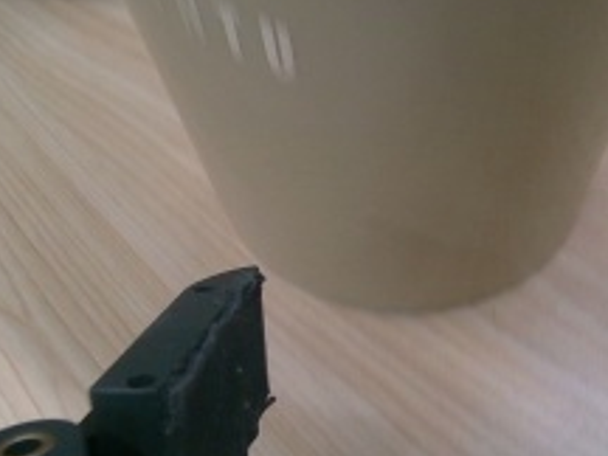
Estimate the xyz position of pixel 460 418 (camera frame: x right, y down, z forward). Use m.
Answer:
(0.044, 0.054, 0.166)

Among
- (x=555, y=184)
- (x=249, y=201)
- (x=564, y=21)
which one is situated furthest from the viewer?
(x=249, y=201)

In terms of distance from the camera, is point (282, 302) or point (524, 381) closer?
point (524, 381)

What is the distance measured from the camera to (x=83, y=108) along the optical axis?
26.5cm

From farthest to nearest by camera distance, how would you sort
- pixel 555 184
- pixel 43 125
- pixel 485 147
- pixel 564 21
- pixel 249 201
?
pixel 43 125, pixel 249 201, pixel 555 184, pixel 485 147, pixel 564 21

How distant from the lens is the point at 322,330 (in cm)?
18.9

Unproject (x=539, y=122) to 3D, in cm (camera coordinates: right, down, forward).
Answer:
(5.4, -2.4, 13.4)

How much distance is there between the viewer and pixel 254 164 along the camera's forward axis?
6.41 inches

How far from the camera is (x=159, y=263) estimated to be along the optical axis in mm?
213

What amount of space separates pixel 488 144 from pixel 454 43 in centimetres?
3.1

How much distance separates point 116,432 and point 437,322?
5.17 inches

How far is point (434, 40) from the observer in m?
0.11

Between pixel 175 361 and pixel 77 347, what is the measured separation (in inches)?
5.31

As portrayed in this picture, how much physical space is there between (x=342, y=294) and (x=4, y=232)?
0.12 m

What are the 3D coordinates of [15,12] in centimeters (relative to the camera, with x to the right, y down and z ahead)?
(-12.9, -9.8, 31.3)

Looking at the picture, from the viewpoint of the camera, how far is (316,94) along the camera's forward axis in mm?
130

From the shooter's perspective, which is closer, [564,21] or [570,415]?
[564,21]

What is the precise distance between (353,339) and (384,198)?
0.06m

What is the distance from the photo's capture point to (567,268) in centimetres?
19.1

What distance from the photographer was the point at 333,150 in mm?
142

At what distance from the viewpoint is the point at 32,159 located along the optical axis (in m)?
0.25

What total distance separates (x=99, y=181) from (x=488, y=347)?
15.1 cm

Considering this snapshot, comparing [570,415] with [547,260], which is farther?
[547,260]
